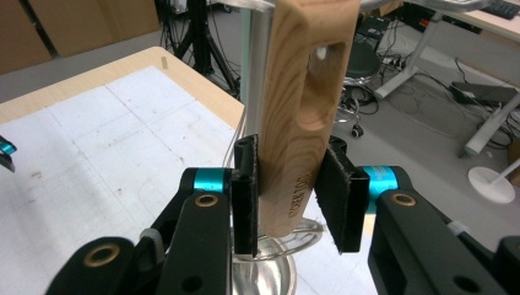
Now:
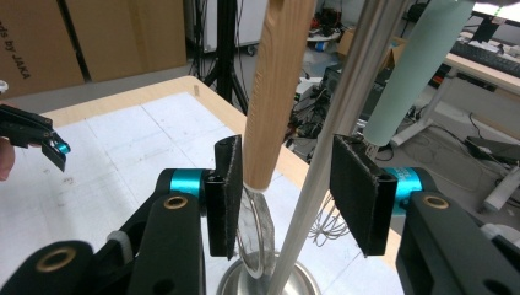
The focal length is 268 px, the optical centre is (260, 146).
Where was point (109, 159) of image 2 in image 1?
[77, 147]
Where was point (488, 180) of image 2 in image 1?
[470, 124]
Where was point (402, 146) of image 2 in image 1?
[387, 98]
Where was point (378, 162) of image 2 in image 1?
[363, 117]
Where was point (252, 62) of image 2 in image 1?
[230, 21]
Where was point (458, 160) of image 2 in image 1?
[442, 107]
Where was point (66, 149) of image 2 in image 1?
[11, 149]
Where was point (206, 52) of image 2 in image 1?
[179, 13]
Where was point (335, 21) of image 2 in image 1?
out of view
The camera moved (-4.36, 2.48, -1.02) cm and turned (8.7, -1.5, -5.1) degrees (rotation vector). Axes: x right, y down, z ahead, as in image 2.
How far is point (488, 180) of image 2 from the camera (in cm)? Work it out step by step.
Match in image 1: (470, 124)
Lens distortion: small
With the camera's turn undone = (470, 124) rotated by (-8.7, 1.5, 5.1) degrees = (482, 184)
Disparity in x = 482 - 488 = -6 px, too small to triangulate
Depth ≈ 158.4 cm
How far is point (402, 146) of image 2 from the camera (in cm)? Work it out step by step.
Match in image 1: (387, 98)
Lens distortion: small
With the camera's turn undone = (387, 98) rotated by (-8.7, 1.5, 5.1) degrees = (396, 151)
Disparity in x = 396 - 402 = -6 px, too small to triangulate
Depth ≈ 174.7 cm
